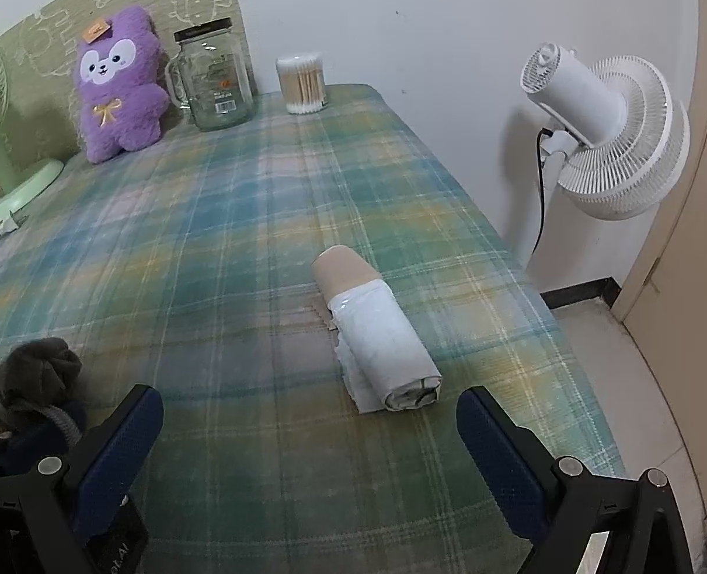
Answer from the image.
What's the range from the camera to the point at column 285, row 541?
Options: 4.1 in | 2.1 in
4.1 in
What's the spatial distance between the point at column 98, row 149 and the point at column 210, row 438?
Options: 12.2 in | 17.4 in | 25.0 in | 36.0 in
17.4 in
If you stretched a string from the point at column 89, row 23 straight to the point at column 180, row 344, how long would it be?
Options: 6.0 in | 11.3 in | 3.2 in | 21.0 in
21.0 in
Which lies at a shorter distance from the camera: the point at column 285, row 510 or the point at column 89, row 23?
Options: the point at column 89, row 23 | the point at column 285, row 510
the point at column 285, row 510
Depth of the point at column 210, row 438 from the viewer?
Options: 2.4 in | 5.2 in | 11.4 in
5.2 in
Would you say the point at column 394, row 554 is behind the point at column 98, row 149, depth-wise, from the camera's view?
Options: No | Yes
No
Check whether the distance from the camera to the point at column 180, row 344 is below 10 in.
Options: Yes | No
Yes
